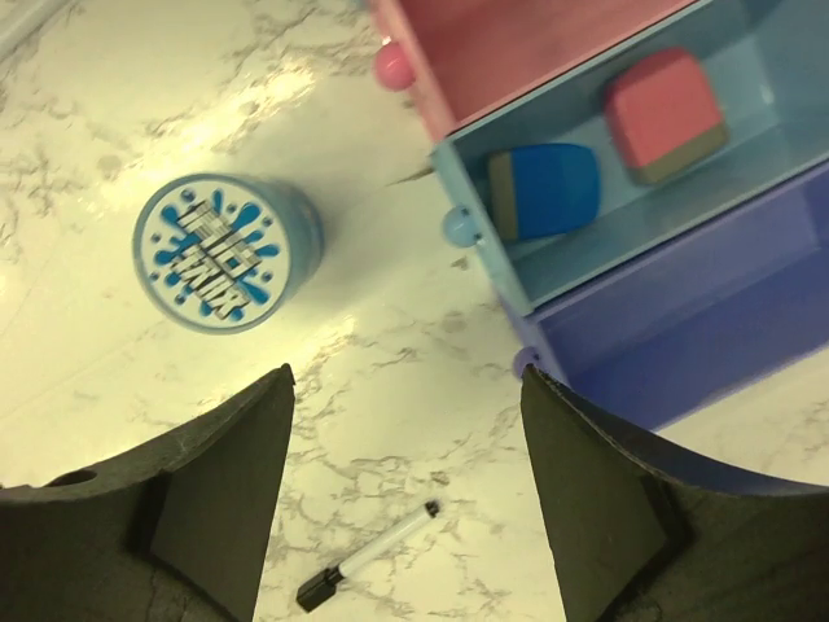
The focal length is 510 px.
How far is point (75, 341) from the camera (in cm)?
27.8
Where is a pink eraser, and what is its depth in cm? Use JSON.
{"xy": [663, 115], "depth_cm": 22.9}
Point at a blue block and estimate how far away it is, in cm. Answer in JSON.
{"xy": [544, 191], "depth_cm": 23.7}
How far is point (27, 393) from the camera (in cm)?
28.4
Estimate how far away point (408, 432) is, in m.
0.293
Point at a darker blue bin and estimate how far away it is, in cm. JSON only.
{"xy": [700, 312], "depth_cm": 27.6}
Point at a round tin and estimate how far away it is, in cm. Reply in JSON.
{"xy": [229, 253], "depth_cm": 19.8}
